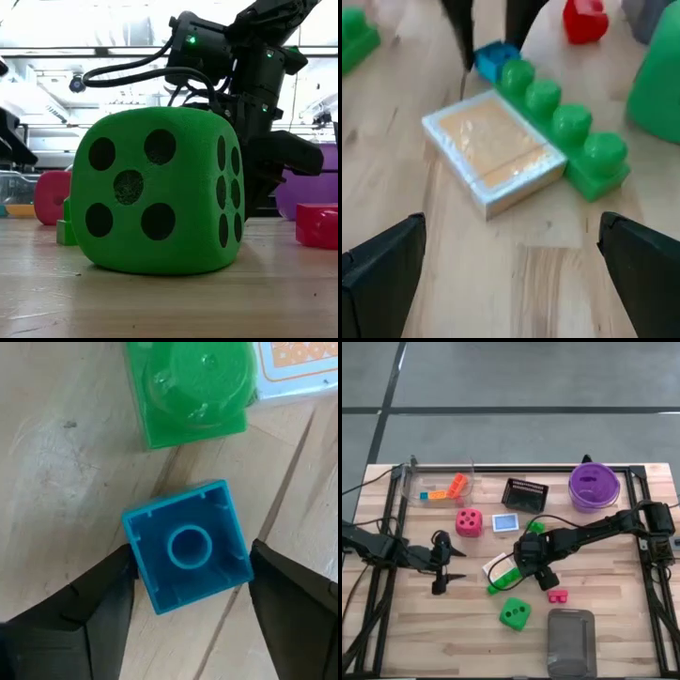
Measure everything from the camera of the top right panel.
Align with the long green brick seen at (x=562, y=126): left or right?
right
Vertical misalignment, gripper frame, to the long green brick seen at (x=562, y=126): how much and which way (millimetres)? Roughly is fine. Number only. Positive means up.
15
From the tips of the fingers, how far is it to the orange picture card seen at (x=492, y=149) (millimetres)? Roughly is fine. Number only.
105
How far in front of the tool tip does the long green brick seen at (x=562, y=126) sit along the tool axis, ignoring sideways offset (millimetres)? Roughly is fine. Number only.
105
